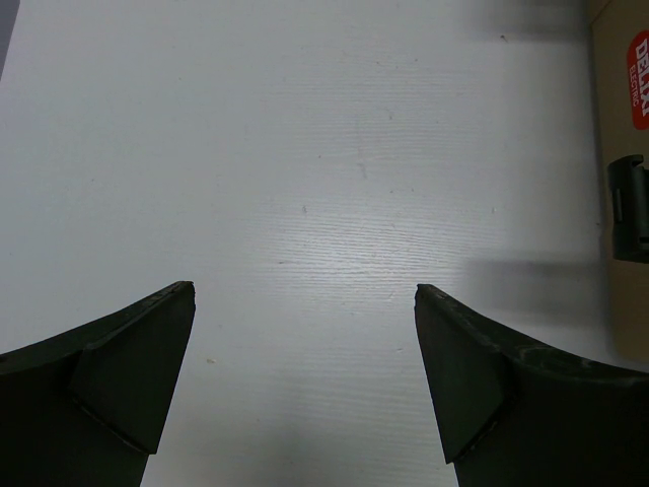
Report the depth value at the spot at (550, 178). (Unit: mm) Answer: 351 millimetres.
What's the range from the camera to the spot at (152, 467)? (Unit: mm) Answer: 317 millimetres.
Which one is deeper in the image, the spot at (575, 112) or the spot at (615, 389)? Answer: The spot at (575, 112).
Judging from the image, how far is the spot at (35, 386) from the spot at (152, 467)? (Unit: mm) Answer: 305 millimetres.
What's the range from the camera to the spot at (625, 138)? (Unit: mm) Answer: 307 millimetres.
